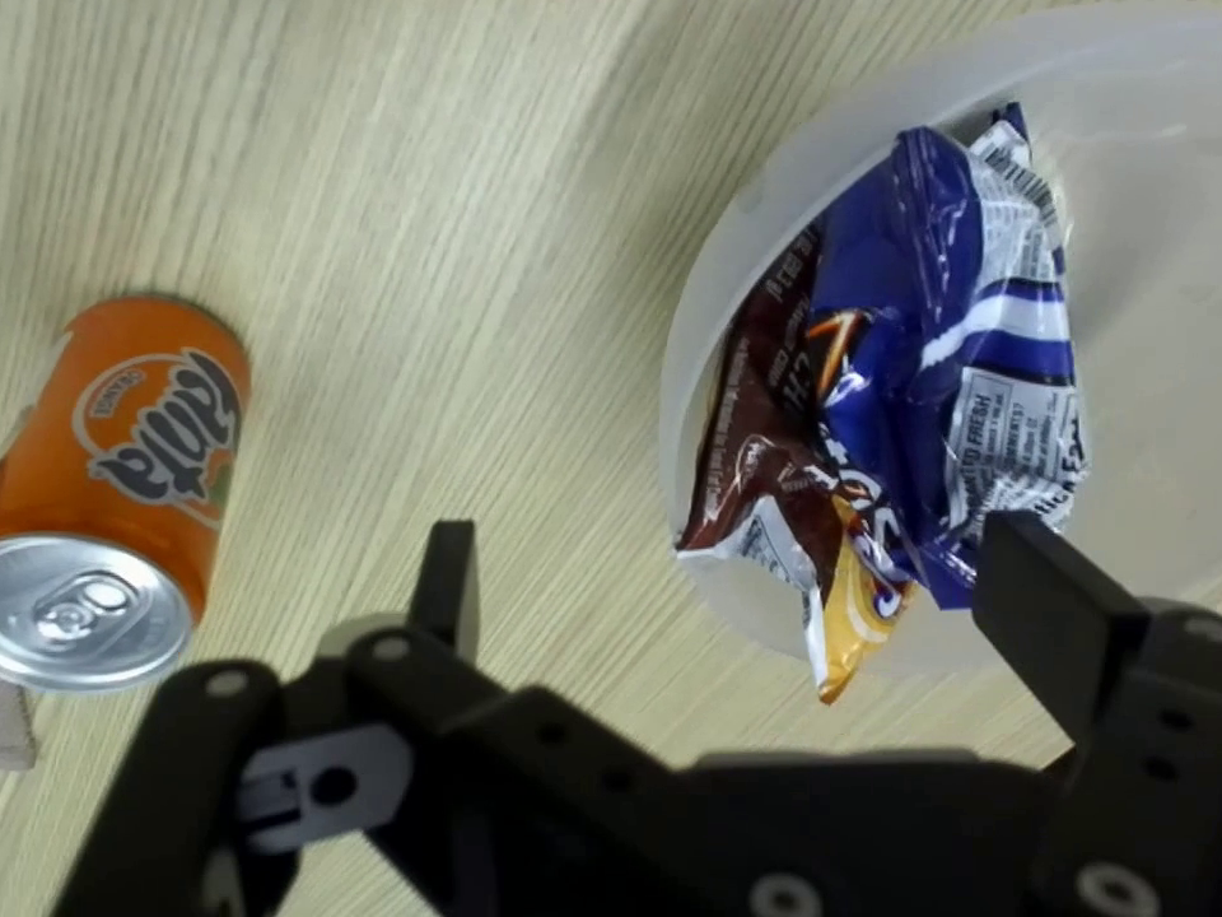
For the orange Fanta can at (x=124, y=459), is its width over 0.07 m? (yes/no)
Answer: No.
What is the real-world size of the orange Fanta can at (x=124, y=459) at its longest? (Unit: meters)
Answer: Approximately 0.114 m.
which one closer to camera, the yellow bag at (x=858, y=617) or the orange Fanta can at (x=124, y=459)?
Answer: The orange Fanta can.
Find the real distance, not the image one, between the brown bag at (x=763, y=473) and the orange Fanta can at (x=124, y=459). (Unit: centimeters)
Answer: Approximately 15.9 cm.
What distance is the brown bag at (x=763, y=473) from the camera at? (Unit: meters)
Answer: Approximately 0.246 m.
